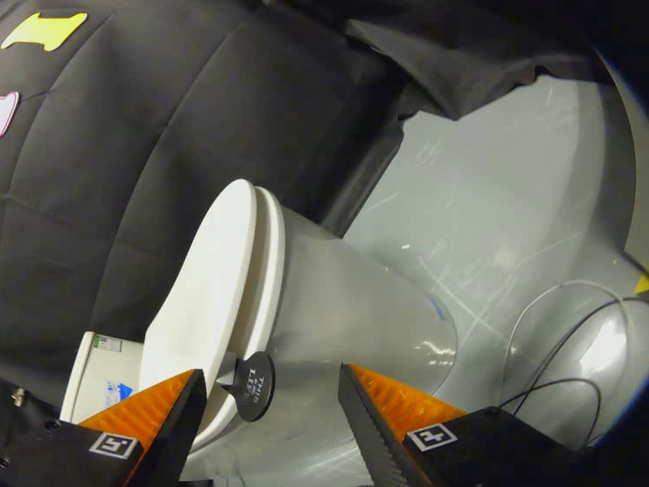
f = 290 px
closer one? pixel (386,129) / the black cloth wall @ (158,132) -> black cloth wall @ (158,132)
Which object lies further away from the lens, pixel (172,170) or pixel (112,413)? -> pixel (172,170)
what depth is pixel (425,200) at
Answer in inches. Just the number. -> 24.6
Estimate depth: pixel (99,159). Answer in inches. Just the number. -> 19.4
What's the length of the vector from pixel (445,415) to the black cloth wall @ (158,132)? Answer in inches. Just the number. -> 28.6
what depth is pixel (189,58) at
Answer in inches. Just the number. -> 19.2
